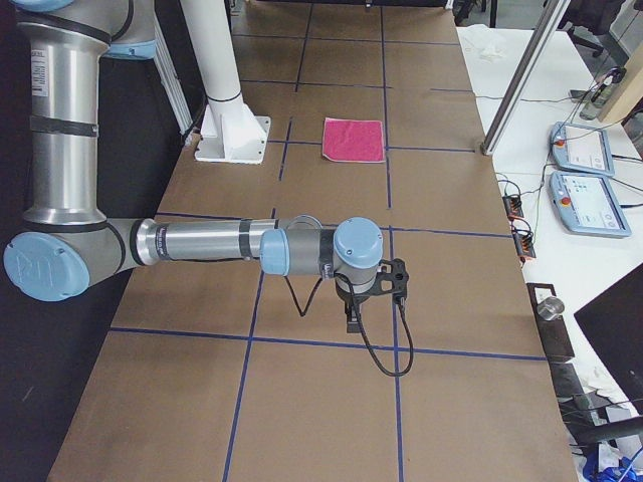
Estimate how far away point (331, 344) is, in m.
1.009
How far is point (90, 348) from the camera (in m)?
1.119
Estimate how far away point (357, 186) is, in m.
1.344
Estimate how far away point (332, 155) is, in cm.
142.9
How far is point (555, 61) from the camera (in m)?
2.007
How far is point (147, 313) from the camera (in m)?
1.061
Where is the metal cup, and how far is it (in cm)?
(552, 308), 108.0 cm
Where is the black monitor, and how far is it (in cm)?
(613, 320), 88.3 cm
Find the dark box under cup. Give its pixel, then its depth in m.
(557, 340), 1.055 m
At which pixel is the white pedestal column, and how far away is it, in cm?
(229, 132), 136.2 cm
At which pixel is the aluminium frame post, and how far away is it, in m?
(552, 15), 1.016 m
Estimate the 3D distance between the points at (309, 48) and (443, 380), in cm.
165.2
